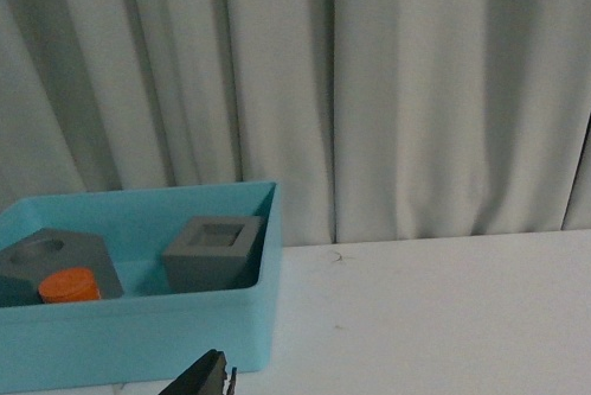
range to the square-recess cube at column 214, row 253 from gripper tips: 41 cm
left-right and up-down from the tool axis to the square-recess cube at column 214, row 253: 16 cm left and 18 cm down
